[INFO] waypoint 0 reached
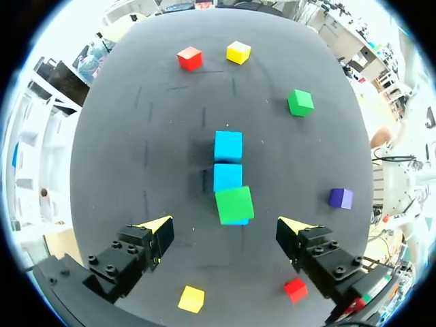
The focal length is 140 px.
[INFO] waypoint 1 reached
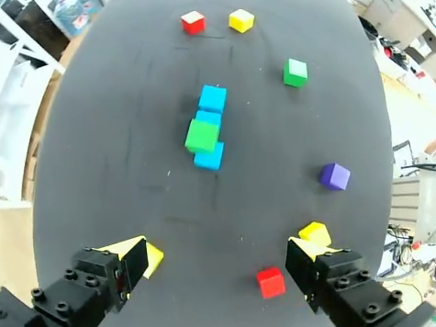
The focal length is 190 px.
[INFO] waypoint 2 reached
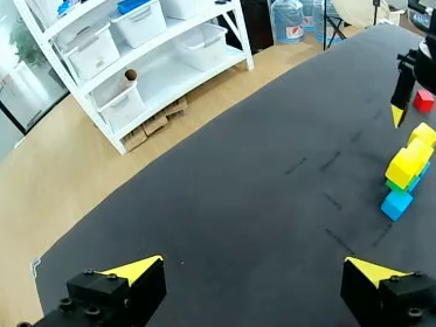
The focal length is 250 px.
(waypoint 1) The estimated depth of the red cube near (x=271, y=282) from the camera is 20.7 centimetres.
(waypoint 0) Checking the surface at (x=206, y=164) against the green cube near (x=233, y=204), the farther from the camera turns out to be the surface at (x=206, y=164).
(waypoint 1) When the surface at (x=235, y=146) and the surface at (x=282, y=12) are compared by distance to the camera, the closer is the surface at (x=235, y=146).
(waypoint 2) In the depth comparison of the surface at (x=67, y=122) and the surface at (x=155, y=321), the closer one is the surface at (x=155, y=321).
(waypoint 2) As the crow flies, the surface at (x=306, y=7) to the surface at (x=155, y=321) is 221.4 centimetres.
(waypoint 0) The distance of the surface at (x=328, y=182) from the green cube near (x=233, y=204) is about 17.5 centimetres.
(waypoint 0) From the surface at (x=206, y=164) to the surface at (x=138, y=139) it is 10.9 centimetres.
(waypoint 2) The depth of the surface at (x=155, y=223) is 36.6 centimetres.
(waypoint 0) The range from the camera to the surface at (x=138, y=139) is 18.2 centimetres.
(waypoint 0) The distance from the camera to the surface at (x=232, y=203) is 12.2 centimetres.
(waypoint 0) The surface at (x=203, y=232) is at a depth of 17.2 centimetres.
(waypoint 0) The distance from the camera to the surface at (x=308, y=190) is 18.6 centimetres.
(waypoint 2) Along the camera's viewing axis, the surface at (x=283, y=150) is 37.9 centimetres out.
